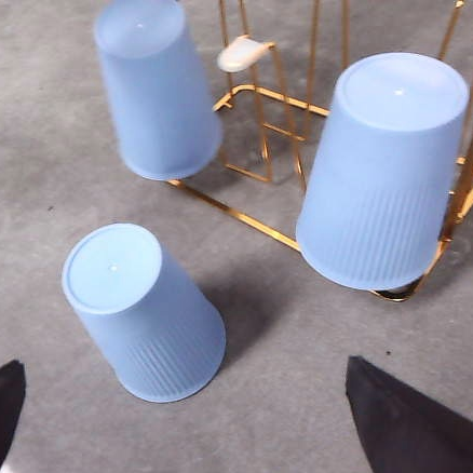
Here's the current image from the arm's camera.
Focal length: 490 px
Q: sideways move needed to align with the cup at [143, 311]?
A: 2.2cm to the left
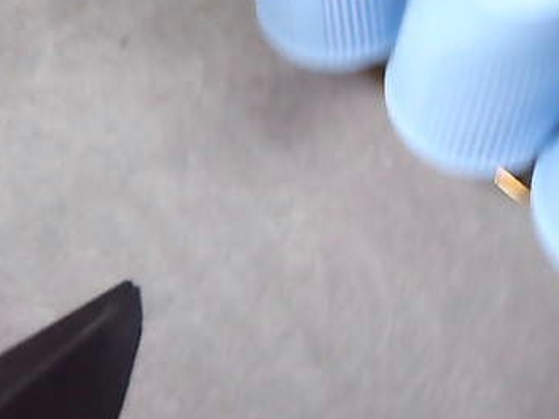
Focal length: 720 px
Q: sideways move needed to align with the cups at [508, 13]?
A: 4.5cm to the right
